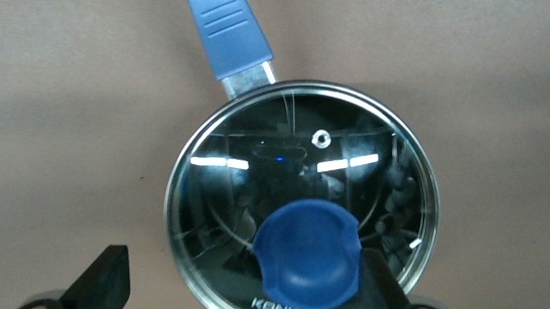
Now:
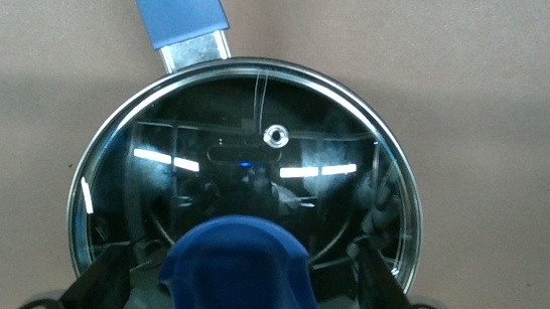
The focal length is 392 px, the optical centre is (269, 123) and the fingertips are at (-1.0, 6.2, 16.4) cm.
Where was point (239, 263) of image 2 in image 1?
[309, 233]
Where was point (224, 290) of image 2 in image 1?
[297, 254]
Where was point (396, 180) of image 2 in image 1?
[414, 164]
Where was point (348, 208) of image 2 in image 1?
[376, 191]
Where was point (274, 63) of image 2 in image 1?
[313, 84]
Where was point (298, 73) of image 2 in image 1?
[332, 89]
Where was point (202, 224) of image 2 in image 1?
[279, 209]
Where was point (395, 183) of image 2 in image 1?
[413, 166]
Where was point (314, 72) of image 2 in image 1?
[344, 87]
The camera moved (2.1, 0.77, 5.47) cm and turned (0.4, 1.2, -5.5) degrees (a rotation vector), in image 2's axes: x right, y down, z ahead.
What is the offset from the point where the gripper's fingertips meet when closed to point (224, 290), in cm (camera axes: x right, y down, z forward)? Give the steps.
Match in image 1: (297, 254)
Lens distortion: small
Corrected for the turn = (297, 254) rotated by (-0.4, -1.2, 5.5) degrees = (276, 259)
Shift in x = 276 − 224 = 52 px
Pixels from centre = 276 − 269 = 7 px
Depth = (focal length × move right − pixels from centre × move ahead) ÷ shift = (392 × 2.1 − 7 × 5.47) ÷ 52 = (823.2 − 38.29) ÷ 52 = 784.91 ÷ 52 = 15.1 cm
Right of the camera = (x − centre x) × depth ÷ focal length = (224 − 269) × 15.1 ÷ 392 = -1.7 cm
Down from the camera = (y − centre y) × depth ÷ focal length = (290 − 123) × 15.1 ÷ 392 = 6.4 cm
From the fingertips = (right, down, depth) − fingertips = (-1.7, 6.4, 15.1) − (-1.0, 6.2, 16.4) = (-0.7, 0.2, -1.3) cm
Would closing now pinch that exact spot? yes
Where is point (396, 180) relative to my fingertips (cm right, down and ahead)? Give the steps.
Match in image 1: (414, 164)
Lens distortion: small
Corrected for the turn = (414, 164) rotated by (-0.4, -1.2, 5.5) degrees = (400, 180)
Shift in x = 400 − 396 = 4 px, too small to triangulate
Estimated depth ≈ 18.5 cm
Right of the camera = (x − centre x) × depth ÷ focal length = (396 − 269) × 18.5 ÷ 392 = 6.0 cm
Down from the camera = (y − centre y) × depth ÷ focal length = (180 − 123) × 18.5 ÷ 392 = 2.7 cm
From the fingertips = (right, down, depth) − fingertips = (6.0, 2.7, 18.5) − (-1.0, 6.2, 16.4) = (7.0, -3.5, 2.1) cm
Would closing now pinch that exact spot? no
